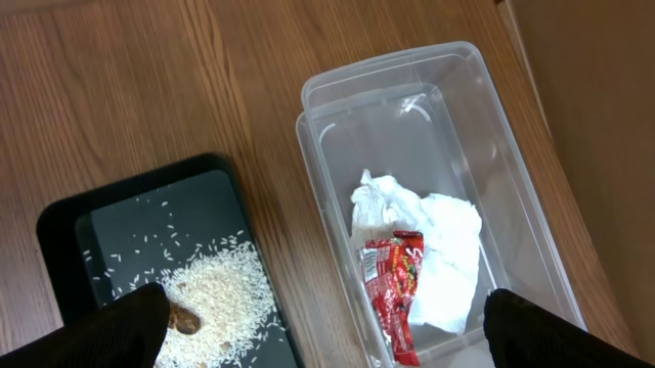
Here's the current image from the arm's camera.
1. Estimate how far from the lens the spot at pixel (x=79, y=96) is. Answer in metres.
Around 0.364 meters
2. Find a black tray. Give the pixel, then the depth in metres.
(x=133, y=225), 0.350 meters
